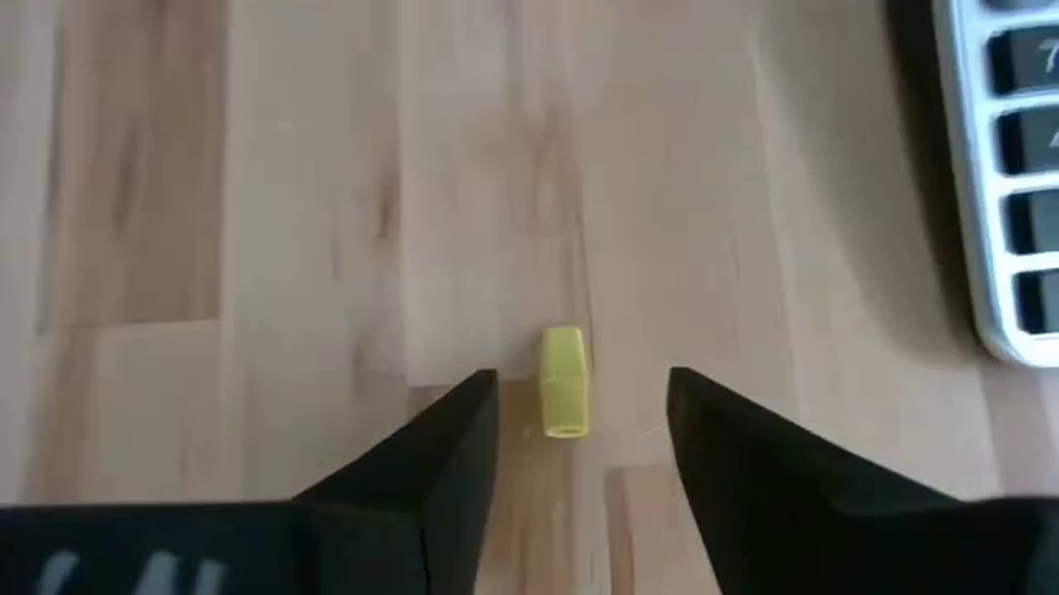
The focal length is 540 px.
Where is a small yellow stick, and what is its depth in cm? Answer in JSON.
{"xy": [563, 382], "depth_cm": 11.9}
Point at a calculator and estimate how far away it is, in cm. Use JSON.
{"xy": [1011, 182], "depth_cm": 11.4}
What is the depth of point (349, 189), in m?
0.13
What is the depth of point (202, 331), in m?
0.12
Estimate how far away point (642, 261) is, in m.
0.12
